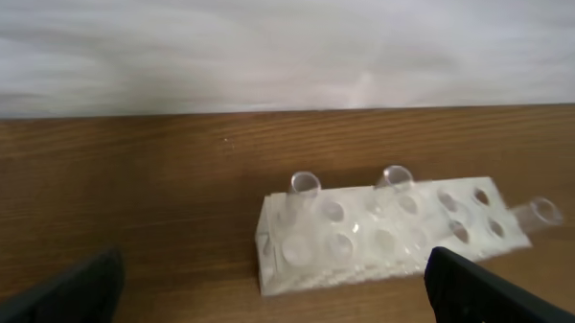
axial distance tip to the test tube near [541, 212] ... 22.4 cm
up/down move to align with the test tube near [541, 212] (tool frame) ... down by 14.0 cm
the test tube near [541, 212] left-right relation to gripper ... right
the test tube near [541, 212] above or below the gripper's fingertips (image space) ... above
